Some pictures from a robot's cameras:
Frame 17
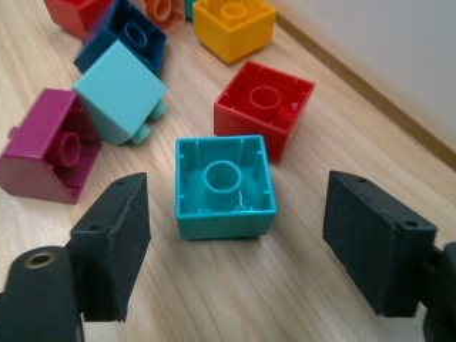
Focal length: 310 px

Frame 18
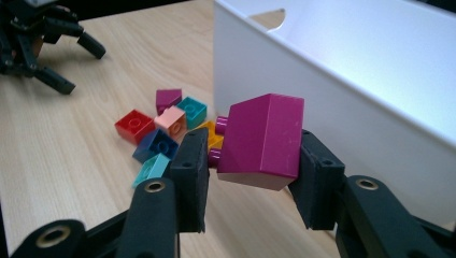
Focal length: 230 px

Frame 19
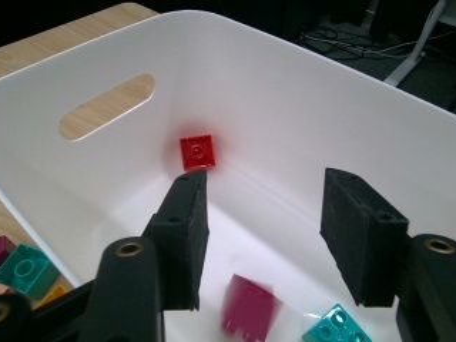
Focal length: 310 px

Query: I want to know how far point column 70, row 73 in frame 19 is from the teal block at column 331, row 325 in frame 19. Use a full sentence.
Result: The 3D distance between point column 70, row 73 in frame 19 and the teal block at column 331, row 325 in frame 19 comes to 23.8 cm.
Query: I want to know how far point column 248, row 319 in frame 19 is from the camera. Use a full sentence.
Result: The z-distance from the camera to point column 248, row 319 in frame 19 is 21.5 cm.
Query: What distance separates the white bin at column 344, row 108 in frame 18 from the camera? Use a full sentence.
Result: Seen from the camera, the white bin at column 344, row 108 in frame 18 lies at a depth of 13.9 cm.
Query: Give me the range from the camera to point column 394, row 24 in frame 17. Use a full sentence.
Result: From the lens, point column 394, row 24 in frame 17 is about 12.7 cm away.
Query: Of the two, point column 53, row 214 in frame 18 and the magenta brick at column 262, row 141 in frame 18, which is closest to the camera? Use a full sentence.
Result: Comparing point column 53, row 214 in frame 18 and the magenta brick at column 262, row 141 in frame 18, the smaller distance from the camera belongs to the magenta brick at column 262, row 141 in frame 18.
